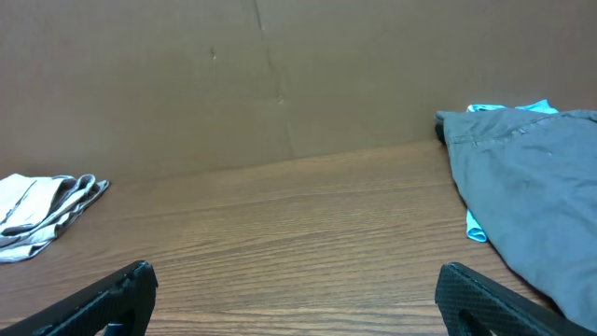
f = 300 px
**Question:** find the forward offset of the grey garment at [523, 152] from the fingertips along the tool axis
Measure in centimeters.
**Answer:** 30.1

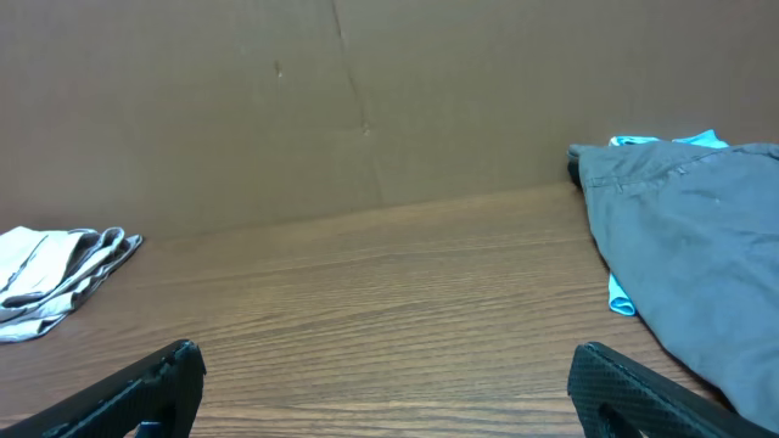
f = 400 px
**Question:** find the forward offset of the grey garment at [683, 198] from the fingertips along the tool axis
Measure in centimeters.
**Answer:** 30.2

